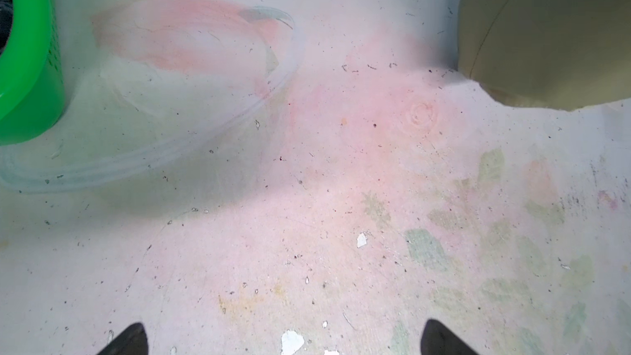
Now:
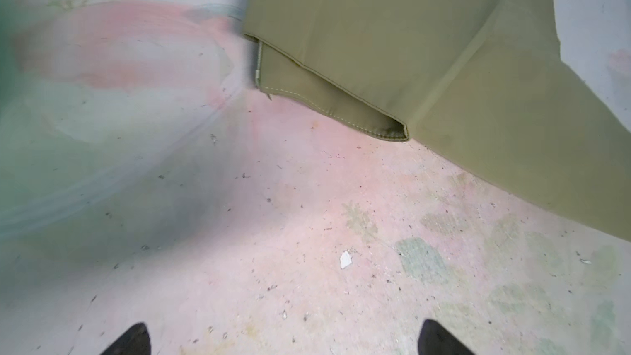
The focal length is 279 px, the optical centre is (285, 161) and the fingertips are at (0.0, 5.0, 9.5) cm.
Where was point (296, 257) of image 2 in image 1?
[320, 233]
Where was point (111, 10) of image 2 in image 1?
[176, 2]
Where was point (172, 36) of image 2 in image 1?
[227, 31]
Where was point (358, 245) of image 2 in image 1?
[373, 229]
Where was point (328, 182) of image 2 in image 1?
[351, 172]
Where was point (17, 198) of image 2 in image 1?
[90, 155]
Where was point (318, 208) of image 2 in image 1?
[342, 194]
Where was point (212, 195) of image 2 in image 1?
[253, 172]
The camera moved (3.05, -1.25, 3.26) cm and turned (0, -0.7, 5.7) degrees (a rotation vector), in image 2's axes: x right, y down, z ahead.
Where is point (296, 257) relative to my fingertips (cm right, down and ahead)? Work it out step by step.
Same point in image 1: (320, 233)
Lens distortion: small
With the camera's turn undone = (320, 233) rotated by (0, 0.7, -5.7) degrees = (330, 229)
Parallax in x = 330 − 296 = 34 px
Pixels from centre = 330 − 285 = 45 px
Depth = (focal length × move right − pixels from centre × move ahead) ÷ parallax = (279 × 3.05 − 45 × 3.26) ÷ 34 = (850.95 − 146.7) ÷ 34 = 704.25 ÷ 34 = 20.7 cm
Right of the camera ≈ 0.8 cm
Down from the camera ≈ 6.7 cm
Offset = (right, down, depth) − fingertips = (0.8, 6.7, 20.7) − (0.0, 5.0, 9.5) = (0.8, 1.7, 11.2) cm
Between the fingers? no
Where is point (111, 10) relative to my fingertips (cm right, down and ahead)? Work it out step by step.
Same point in image 1: (176, 2)
Lens distortion: small
With the camera's turn undone = (176, 2) rotated by (0, 0.7, -5.7) degrees = (165, 14)
Parallax in x = 165 − 111 = 54 px
Pixels from centre = 165 − 285 = -120 px
Depth = (focal length × move right − pixels from centre × move ahead) ÷ parallax = (279 × 3.05 − (-120) × 3.26) ÷ 54 = (850.95 − (-391.2)) ÷ 54 = 1242.15 ÷ 54 = 23.0 cm
Right of the camera ≈ -14.4 cm
Down from the camera ≈ -11.7 cm
Offset = (right, down, depth) − fingertips = (-14.4, -11.7, 23.0) − (0.0, 5.0, 9.5) = (-14.4, -16.7, 13.5) cm
Between the fingers? no
